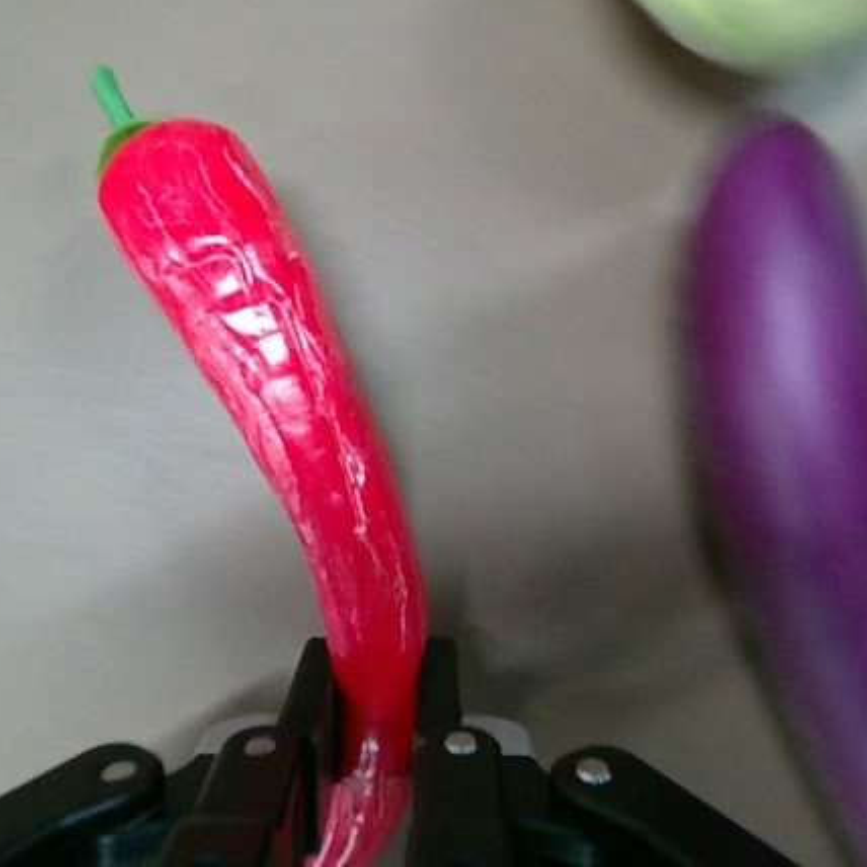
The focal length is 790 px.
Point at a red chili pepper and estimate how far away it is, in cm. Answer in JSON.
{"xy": [189, 203], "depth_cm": 12.8}
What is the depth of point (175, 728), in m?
0.158
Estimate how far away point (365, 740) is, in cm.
13.4
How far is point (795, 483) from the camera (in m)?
0.148
